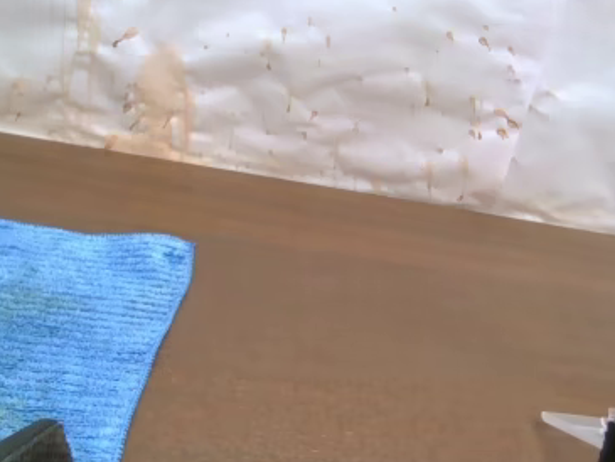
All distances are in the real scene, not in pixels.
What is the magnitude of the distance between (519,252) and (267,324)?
310 mm

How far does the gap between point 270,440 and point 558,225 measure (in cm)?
49.4

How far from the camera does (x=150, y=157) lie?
1.986 feet

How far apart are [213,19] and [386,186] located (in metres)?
0.256

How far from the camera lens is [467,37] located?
22.14 inches

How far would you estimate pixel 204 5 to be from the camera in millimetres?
548

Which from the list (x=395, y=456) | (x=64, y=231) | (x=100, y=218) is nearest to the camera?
(x=395, y=456)

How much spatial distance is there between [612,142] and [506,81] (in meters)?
0.150

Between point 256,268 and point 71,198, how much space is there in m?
0.188

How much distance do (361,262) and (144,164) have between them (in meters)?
0.263

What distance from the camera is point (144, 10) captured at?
0.549 meters

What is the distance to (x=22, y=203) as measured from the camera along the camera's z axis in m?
0.474

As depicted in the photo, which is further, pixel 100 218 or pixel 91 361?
pixel 100 218

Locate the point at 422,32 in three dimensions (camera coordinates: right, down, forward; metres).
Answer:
(0.117, -0.201, 0.560)

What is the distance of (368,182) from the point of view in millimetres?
629

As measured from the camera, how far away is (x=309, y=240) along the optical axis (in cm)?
50.7

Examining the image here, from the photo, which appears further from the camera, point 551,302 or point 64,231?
point 551,302

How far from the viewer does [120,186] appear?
536 millimetres

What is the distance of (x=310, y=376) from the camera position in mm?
350

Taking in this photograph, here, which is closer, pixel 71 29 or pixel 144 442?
pixel 144 442

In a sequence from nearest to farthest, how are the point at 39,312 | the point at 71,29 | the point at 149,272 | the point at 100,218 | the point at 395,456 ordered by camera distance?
the point at 395,456, the point at 39,312, the point at 149,272, the point at 100,218, the point at 71,29

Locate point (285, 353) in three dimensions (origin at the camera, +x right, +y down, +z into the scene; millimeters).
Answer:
(-14, 82, 366)

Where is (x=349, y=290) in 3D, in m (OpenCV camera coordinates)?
(0.035, 0.049, 0.448)
